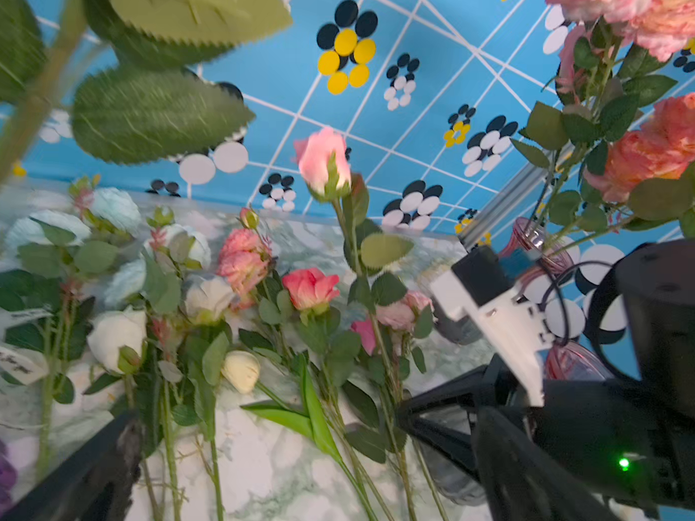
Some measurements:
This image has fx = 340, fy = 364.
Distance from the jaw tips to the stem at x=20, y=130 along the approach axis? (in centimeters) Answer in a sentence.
Measured along the approach axis, the fingertips are short of the stem at x=20, y=130 by 3.9 centimeters.
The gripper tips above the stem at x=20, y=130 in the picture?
No.
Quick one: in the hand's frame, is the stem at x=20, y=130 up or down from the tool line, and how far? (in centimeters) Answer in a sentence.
In the gripper's own frame, the vertical correction needed to align with the stem at x=20, y=130 is 6.9 centimeters up.
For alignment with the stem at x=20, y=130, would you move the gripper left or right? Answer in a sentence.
In this image, the stem at x=20, y=130 sits on the gripper's left.
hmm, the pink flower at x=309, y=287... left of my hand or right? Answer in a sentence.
Relative to my fingers, the pink flower at x=309, y=287 is on my right.
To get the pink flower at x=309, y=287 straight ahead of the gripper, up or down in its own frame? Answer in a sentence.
In the tool frame, the vertical direction toward the pink flower at x=309, y=287 is down.
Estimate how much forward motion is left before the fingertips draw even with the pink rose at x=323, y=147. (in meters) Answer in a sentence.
Projected onto the approach axis, the distance from the fingertips to the pink rose at x=323, y=147 comes to 0.240 meters.
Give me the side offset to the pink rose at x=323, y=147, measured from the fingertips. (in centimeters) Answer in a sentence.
The arm's lateral step to align the jaws with the pink rose at x=323, y=147 is 2.0 centimeters to the right.
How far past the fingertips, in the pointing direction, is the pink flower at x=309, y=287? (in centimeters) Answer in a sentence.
Counting only the direction the gripper points, the pink flower at x=309, y=287 is ahead of the jaw tips by 33.1 centimeters.
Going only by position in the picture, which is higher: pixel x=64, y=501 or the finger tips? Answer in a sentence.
In the picture, the finger tips appear higher than pixel x=64, y=501.
